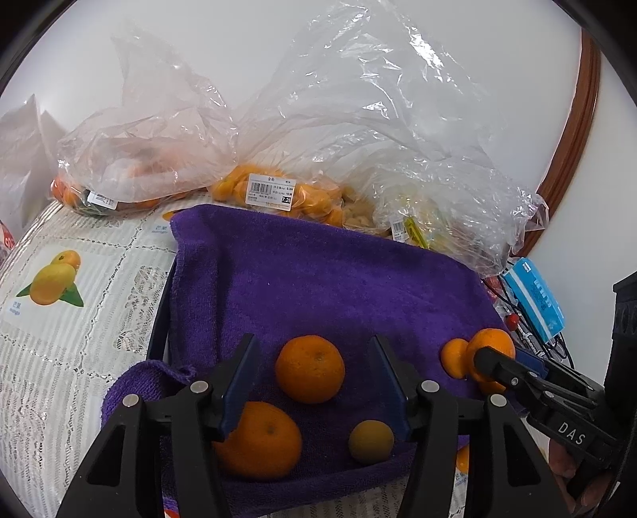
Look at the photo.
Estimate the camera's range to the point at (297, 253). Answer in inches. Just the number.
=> 8.9
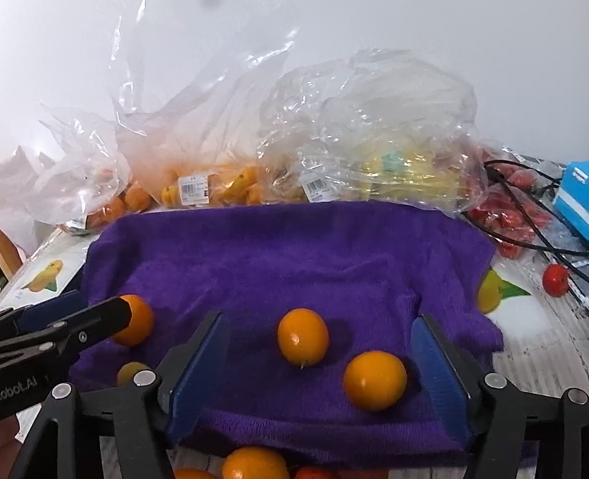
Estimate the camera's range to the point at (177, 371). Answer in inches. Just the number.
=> 2.9
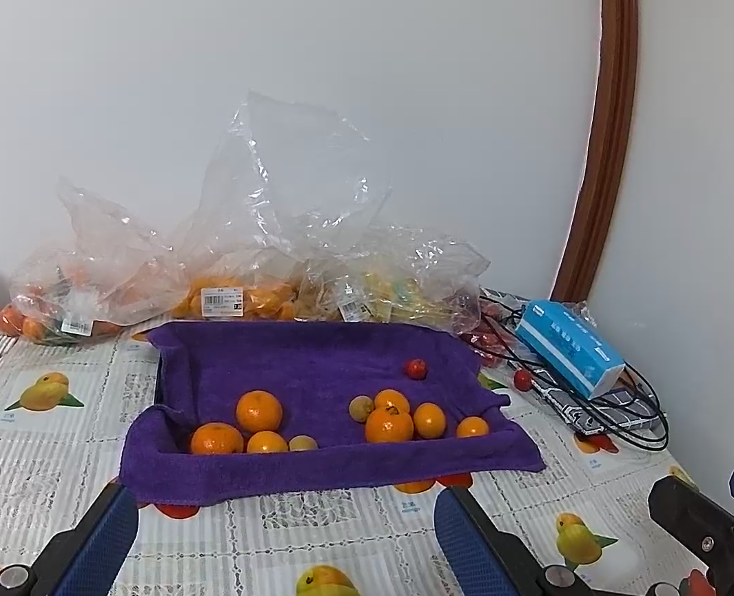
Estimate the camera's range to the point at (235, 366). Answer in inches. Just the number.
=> 17.2
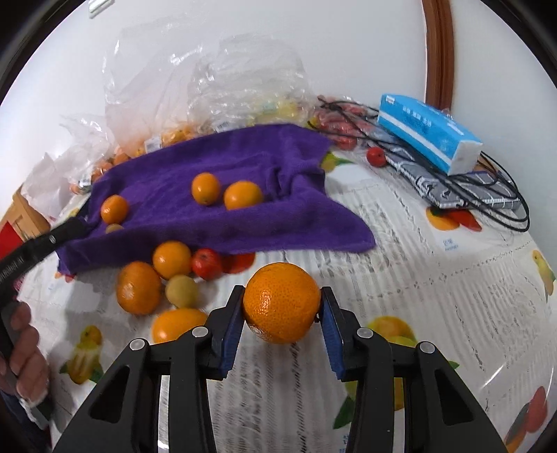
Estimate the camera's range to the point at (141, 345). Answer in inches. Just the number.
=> 2.4
